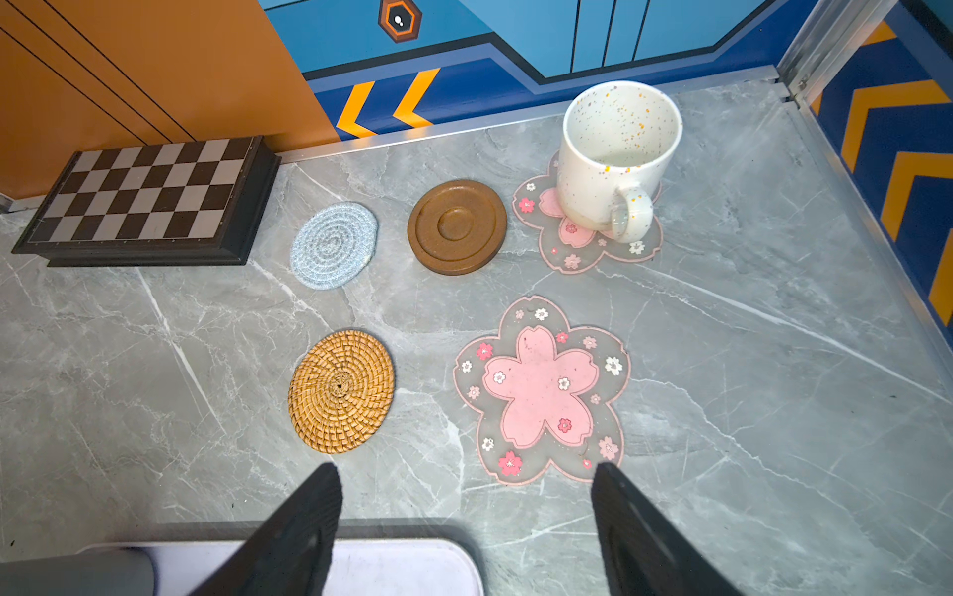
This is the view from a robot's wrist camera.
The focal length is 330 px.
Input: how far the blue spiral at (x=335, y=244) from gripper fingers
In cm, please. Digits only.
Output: 34.2
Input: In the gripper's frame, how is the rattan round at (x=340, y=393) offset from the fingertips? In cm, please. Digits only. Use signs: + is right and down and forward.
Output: [-12.3, +13.7, +18.2]
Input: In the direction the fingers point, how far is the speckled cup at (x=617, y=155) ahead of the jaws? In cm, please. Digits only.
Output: 30.3
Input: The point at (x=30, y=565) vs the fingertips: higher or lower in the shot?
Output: lower
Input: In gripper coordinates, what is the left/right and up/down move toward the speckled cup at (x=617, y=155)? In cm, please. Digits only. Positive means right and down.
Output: [+15.2, -5.1]
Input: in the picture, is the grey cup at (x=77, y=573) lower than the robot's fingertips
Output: yes
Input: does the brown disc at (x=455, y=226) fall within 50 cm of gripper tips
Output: yes
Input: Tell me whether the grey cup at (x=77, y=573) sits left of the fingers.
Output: yes
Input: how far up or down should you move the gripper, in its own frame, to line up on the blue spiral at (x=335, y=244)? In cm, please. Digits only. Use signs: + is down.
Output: +3.9
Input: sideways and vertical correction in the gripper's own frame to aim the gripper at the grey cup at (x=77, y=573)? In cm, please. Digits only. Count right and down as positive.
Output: [-29.2, +20.1]
